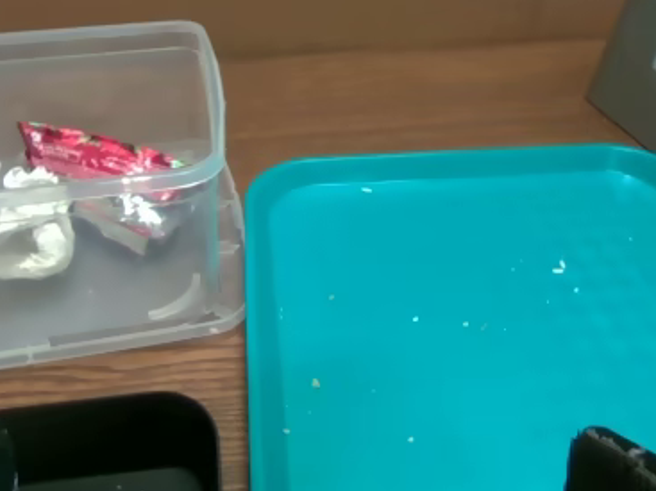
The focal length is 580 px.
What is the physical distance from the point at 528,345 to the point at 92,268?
0.718 feet

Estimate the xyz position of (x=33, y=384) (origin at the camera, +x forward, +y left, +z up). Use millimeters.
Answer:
(277, 145, -69)

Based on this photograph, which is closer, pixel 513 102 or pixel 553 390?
pixel 553 390

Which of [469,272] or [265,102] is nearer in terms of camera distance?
[469,272]

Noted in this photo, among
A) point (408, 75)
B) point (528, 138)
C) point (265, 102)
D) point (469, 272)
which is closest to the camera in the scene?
point (469, 272)

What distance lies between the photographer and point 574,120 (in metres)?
0.50

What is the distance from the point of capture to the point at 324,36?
59.7 cm

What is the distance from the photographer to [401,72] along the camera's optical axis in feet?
1.87

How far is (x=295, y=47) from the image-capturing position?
0.60 metres

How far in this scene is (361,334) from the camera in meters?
0.30

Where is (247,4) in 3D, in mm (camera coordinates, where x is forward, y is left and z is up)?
(565, 80, 237)

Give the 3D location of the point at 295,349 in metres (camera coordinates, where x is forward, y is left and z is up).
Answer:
(0.296, 0.017, -0.053)

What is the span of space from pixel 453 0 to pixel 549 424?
462 mm

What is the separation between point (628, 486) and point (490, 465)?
7.15 inches

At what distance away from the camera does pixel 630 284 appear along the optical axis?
0.34m

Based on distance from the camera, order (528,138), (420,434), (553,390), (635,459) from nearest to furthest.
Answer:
(635,459)
(420,434)
(553,390)
(528,138)

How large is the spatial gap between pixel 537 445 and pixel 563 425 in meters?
0.02

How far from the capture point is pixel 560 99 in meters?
0.53

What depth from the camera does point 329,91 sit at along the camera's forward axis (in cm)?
53.3

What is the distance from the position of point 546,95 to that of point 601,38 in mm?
170

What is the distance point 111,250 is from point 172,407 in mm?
80

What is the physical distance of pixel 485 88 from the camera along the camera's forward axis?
54.4 cm

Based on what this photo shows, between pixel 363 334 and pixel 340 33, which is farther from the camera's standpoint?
pixel 340 33
